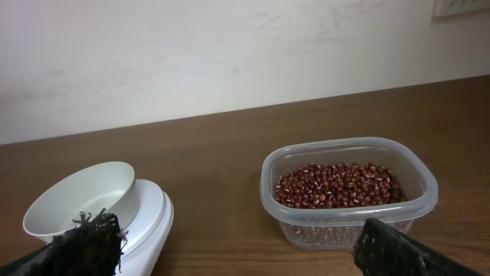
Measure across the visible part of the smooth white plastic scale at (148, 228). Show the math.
Physical size ≈ 4.6 cm
Opposite edges: (128, 226), (167, 235)
Size in the image = √((167 - 128)² + (235 - 226)²) = 40 px
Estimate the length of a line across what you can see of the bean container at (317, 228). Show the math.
Physical size ≈ 15.7 cm
Opposite edges: (262, 204), (435, 181)
Size in the image = √((435 - 262)² + (204 - 181)²) = 175 px
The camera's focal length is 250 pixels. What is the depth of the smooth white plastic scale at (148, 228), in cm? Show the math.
Depth = focal length × physical size / size in the image = 250 × 4.6 / 40 = 28.8 cm
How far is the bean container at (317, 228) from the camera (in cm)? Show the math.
Depth = focal length × physical size / size in the image = 250 × 15.7 / 175 = 22.4 cm
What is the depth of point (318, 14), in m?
0.51
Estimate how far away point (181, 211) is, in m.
0.35
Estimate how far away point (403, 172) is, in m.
0.26
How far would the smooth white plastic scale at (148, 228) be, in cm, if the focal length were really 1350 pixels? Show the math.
Depth = focal length × physical size / size in the image = 1350 × 4.6 / 40 = 155.2 cm
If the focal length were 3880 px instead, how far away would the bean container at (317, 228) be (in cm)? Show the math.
Depth = focal length × physical size / size in the image = 3880 × 15.7 / 175 = 348.1 cm
